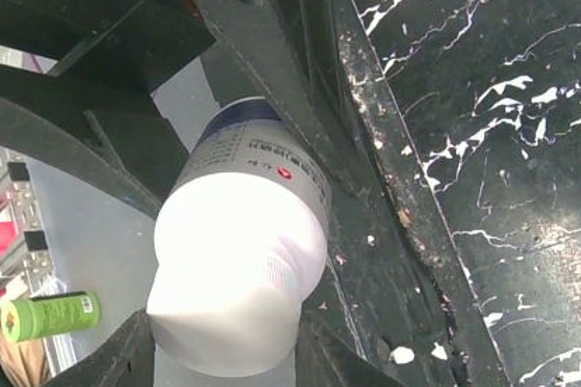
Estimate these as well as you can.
is the white cap over 2cm wide
Options: Yes | No
Answer: Yes
I'm about to grab the white pill bottle. How wide is it?
Options: 6.7cm | 9.4cm | 4.8cm | 13.3cm
Answer: 4.8cm
What depth does the camera see the white pill bottle at?
Options: 14.2cm | 8.2cm
Answer: 14.2cm
